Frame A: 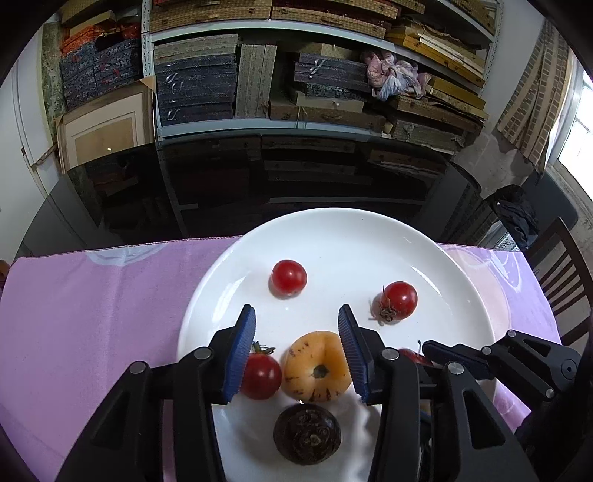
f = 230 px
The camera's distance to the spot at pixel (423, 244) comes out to 20.4 centimetres.
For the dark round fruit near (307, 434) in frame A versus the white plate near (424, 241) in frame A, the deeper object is the white plate.
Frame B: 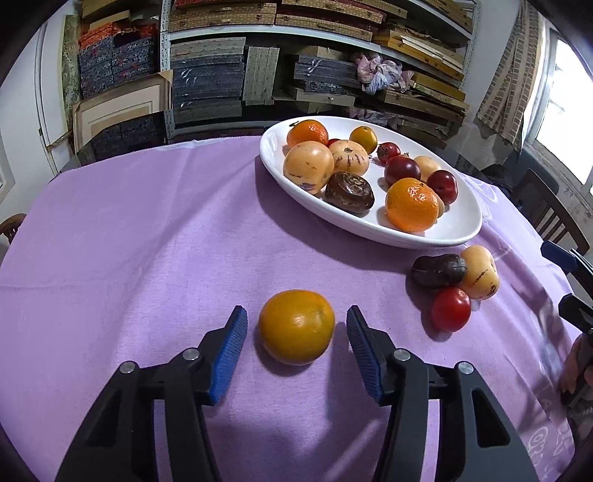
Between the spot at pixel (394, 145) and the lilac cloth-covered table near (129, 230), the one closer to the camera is the lilac cloth-covered table near (129, 230).
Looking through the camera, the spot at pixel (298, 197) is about 15.8 centimetres away.
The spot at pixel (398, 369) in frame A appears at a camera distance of 6.5 centimetres.
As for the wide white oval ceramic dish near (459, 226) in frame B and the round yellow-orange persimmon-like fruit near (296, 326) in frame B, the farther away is the wide white oval ceramic dish.
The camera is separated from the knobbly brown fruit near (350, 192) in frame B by 17.5 centimetres.
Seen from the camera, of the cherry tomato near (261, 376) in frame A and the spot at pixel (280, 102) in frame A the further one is the spot at pixel (280, 102) in frame A.
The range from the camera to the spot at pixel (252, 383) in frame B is 10.3 centimetres.
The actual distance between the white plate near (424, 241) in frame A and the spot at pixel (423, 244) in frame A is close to 0.4 centimetres.
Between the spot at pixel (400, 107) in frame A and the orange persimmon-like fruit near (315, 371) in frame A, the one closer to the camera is the orange persimmon-like fruit near (315, 371) in frame A.
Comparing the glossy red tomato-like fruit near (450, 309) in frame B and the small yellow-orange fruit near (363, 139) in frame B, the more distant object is the small yellow-orange fruit.
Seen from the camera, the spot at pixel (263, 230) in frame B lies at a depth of 17.5 centimetres.
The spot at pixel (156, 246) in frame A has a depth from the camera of 20.6 centimetres.
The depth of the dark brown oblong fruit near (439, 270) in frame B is 12.9 centimetres.
